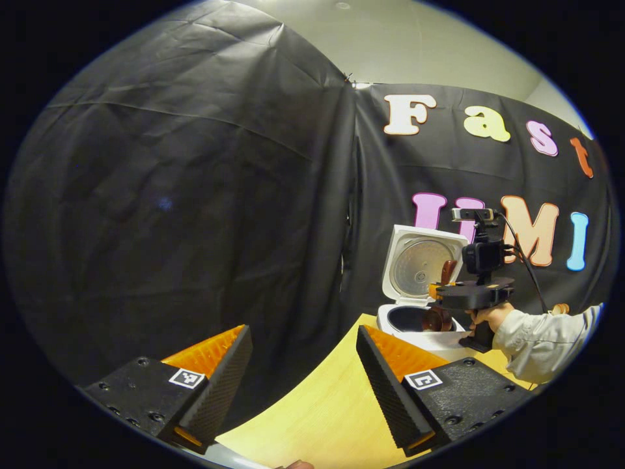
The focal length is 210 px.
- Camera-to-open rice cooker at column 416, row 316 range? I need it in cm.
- Estimated at 53 centimeters.
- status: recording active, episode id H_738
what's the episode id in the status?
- it's H_738
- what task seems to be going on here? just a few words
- using a hand-held gripper at an open appliance
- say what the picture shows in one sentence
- a fisheye view past two black and orange gripper jaws shows a yellowish table with an open white appliance, a hand holding another gripper device, and colorful letters on a black sheet behind.
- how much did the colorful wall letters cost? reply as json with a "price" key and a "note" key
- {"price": null, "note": "can't tell the price from the photo"}
